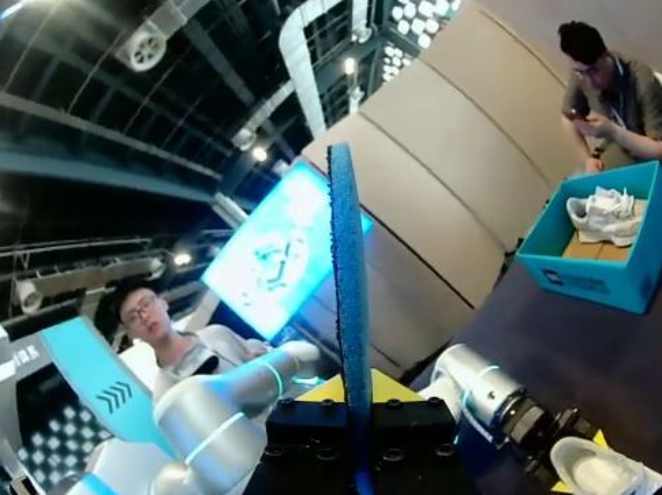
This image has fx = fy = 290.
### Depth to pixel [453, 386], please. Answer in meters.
0.456 m

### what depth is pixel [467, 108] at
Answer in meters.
2.077 m

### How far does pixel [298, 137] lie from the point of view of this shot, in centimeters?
668.0 cm

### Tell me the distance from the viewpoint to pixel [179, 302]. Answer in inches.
250.3 in

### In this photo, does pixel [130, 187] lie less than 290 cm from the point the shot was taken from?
nope

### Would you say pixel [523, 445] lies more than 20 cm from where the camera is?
yep

